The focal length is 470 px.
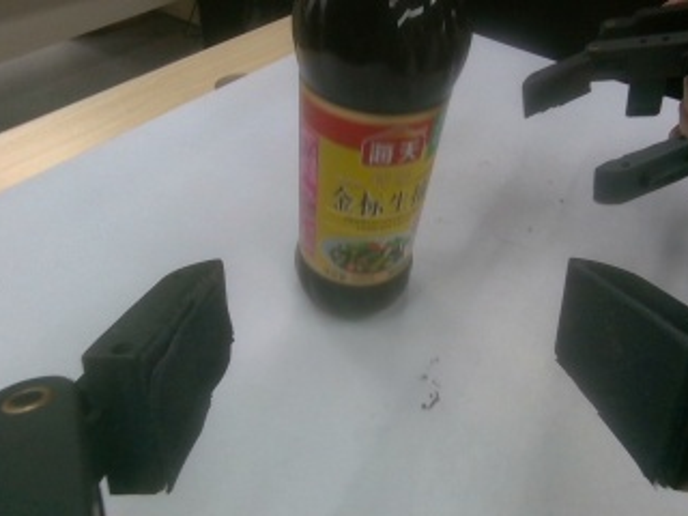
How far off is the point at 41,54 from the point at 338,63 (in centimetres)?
204.6

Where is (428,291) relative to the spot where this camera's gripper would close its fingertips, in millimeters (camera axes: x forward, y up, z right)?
(172, -14, 41)

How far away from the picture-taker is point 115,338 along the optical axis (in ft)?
0.222

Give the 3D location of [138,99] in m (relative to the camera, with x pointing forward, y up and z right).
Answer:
(0.438, 0.149, -0.194)

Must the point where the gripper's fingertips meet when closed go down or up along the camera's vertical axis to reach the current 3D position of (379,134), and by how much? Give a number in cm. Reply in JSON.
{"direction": "up", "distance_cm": 5.3}

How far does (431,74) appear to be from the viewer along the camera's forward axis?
0.520 ft

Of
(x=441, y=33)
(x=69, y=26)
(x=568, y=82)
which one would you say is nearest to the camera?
(x=441, y=33)

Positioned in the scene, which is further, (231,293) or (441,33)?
(231,293)

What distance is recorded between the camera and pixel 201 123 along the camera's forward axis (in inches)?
15.12

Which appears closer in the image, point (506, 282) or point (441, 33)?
point (441, 33)

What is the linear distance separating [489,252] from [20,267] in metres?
0.290

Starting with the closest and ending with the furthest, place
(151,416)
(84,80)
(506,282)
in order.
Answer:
(151,416) → (506,282) → (84,80)

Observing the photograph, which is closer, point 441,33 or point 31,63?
point 441,33

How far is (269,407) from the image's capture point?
22.9cm

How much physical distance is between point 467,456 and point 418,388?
0.131 ft

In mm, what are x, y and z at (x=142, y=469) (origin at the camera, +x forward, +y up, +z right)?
(67, -30, -29)

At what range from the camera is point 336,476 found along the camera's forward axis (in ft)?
0.686

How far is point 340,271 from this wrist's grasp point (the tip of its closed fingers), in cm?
11.9

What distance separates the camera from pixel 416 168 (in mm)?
193

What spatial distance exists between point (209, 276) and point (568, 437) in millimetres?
215

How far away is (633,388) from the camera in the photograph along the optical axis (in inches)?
2.95

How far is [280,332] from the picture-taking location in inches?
10.14

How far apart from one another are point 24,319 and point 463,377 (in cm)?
23.8

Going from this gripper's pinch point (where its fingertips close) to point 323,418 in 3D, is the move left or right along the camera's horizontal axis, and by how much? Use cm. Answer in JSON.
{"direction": "left", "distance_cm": 2.1}

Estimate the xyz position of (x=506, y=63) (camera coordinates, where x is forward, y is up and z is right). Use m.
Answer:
(0.506, 0.213, 0.178)

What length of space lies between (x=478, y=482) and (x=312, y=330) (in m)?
0.112

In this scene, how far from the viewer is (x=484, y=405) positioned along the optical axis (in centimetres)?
23.7
